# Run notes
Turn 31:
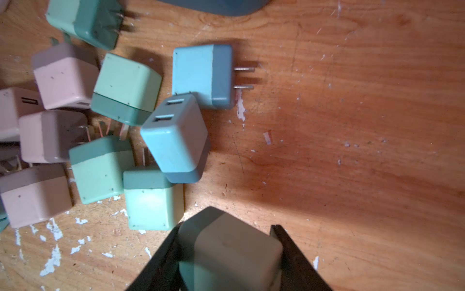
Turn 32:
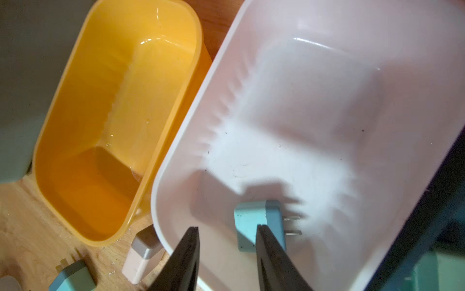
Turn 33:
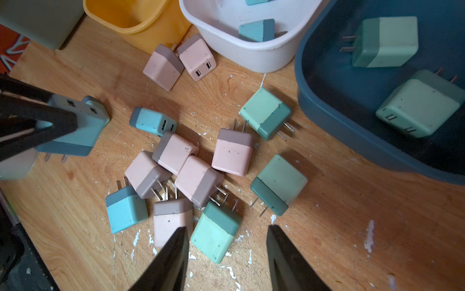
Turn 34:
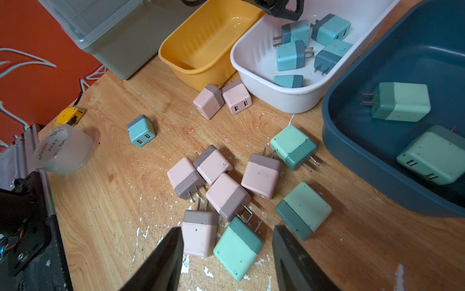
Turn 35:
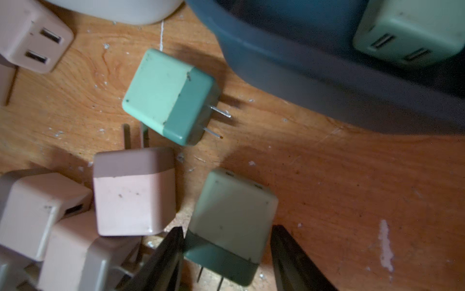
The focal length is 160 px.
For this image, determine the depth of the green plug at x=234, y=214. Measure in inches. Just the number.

3.2

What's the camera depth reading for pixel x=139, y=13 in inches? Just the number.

4.1

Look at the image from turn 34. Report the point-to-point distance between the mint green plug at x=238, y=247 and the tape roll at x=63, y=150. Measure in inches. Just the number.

14.9

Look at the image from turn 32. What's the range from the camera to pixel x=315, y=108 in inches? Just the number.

6.7

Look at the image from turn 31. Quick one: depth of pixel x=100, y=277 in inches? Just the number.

6.5

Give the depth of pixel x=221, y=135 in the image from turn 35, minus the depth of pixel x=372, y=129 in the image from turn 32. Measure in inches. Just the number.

-1.5

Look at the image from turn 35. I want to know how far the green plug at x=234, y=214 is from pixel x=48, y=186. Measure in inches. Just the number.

4.7

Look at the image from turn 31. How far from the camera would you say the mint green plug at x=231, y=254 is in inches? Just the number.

2.5

